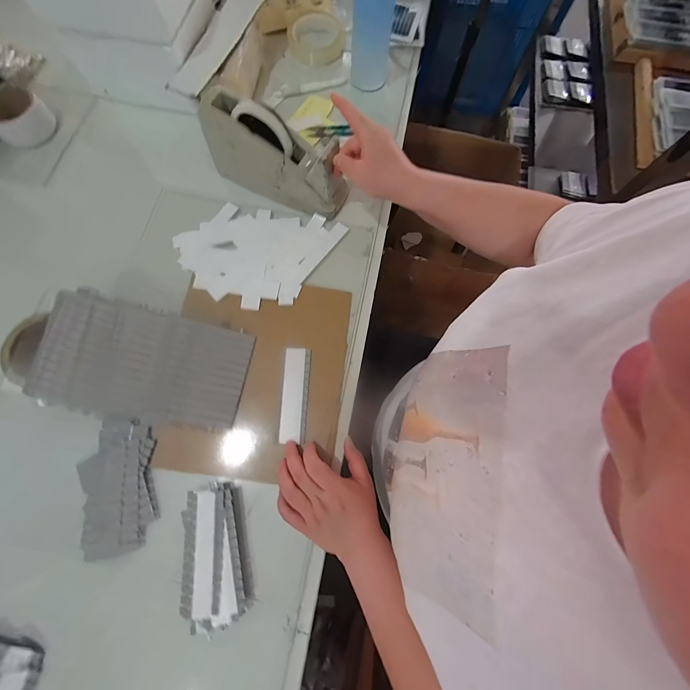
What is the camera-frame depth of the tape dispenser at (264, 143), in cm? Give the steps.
Edge pixels: (199, 119), (348, 192)
Physical span parallel to the image plane ~ 24.6 cm
Span in pixels = sqrt((348 - 199)**2 + (192 - 119)**2) = 166 px
Focal length ~ 310 px
Distance from the camera = focal length * physical span / span in pixels = 310 * 24.6 / 166 = 45.9 cm
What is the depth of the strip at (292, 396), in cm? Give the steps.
Edge pixels: (298, 347), (291, 441)
Physical span parallel to the image plane ~ 12.6 cm
Span in pixels = sqrt((298 - 291)**2 + (441 - 347)**2) = 94 px
Distance from the camera = focal length * physical span / span in pixels = 310 * 12.6 / 94 = 41.6 cm
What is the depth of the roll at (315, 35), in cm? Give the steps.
Edge pixels: (287, 39), (344, 39)
Physical span parallel to the image plane ~ 11.0 cm
Span in pixels = 344 - 287 = 57 px
Distance from the camera = focal length * physical span / span in pixels = 310 * 11.0 / 57 = 59.8 cm
